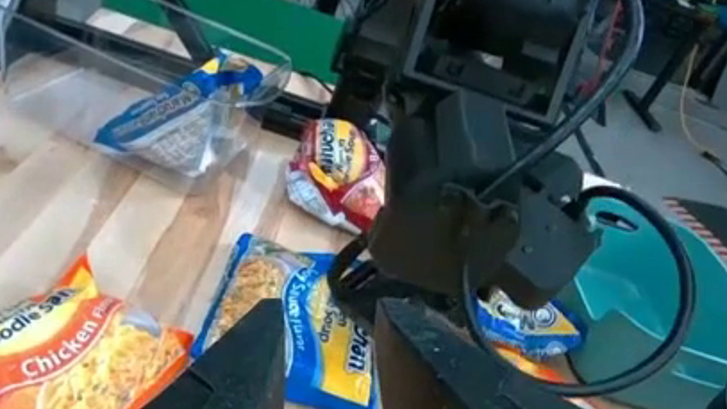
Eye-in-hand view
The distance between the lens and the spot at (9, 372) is 26.5 centimetres.
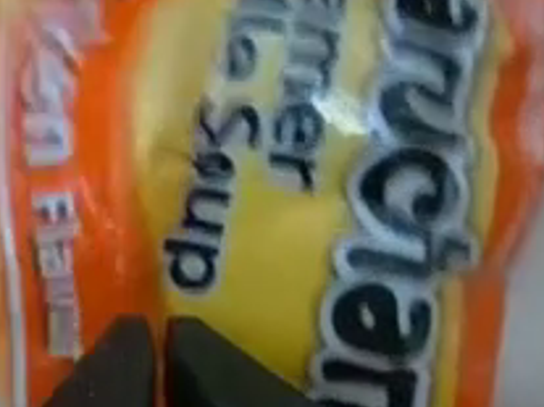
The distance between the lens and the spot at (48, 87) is 10.9 centimetres.
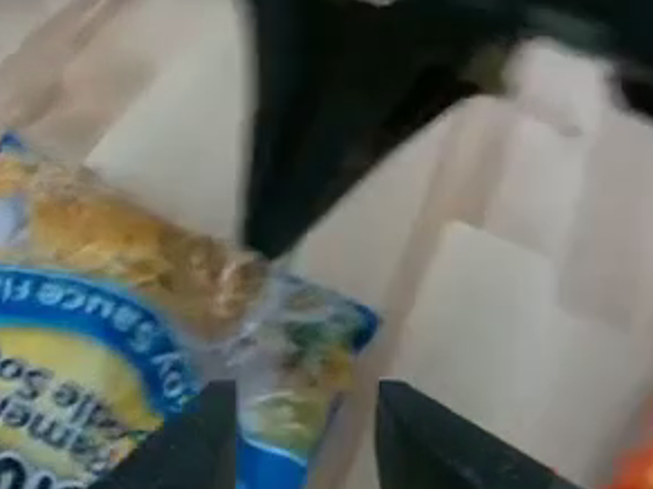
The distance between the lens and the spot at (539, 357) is 25.0 centimetres.
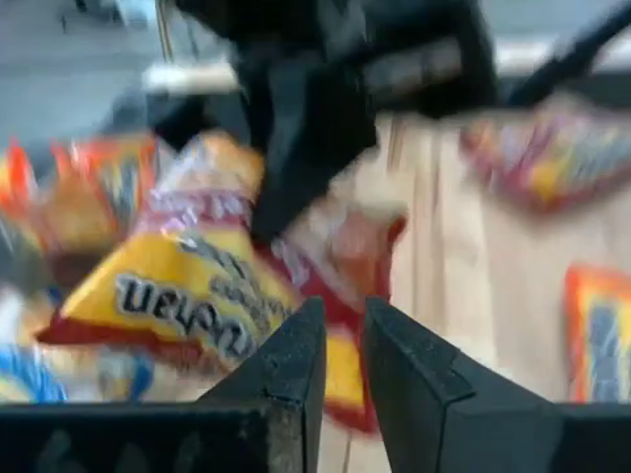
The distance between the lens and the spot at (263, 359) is 7.1 centimetres.
